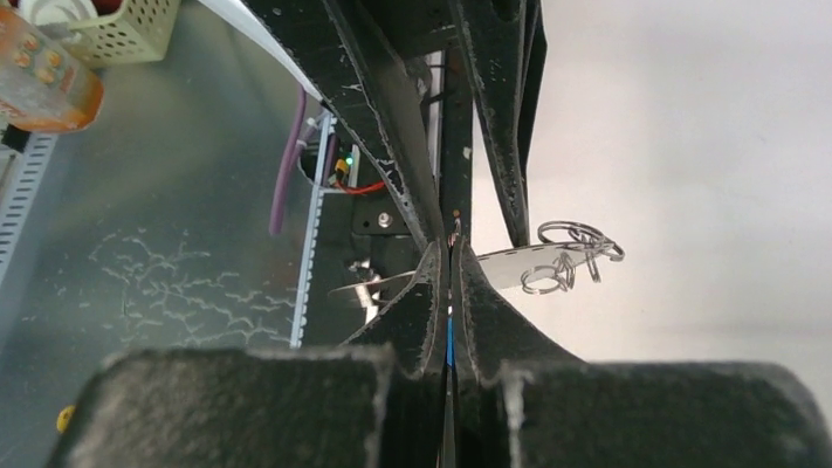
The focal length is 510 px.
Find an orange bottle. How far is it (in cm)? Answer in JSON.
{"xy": [19, 76], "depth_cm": 50.7}
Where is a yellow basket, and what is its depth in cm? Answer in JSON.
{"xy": [115, 39], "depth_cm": 58.0}
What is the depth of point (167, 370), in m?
0.033
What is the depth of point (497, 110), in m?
0.139
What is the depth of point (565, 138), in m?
0.516
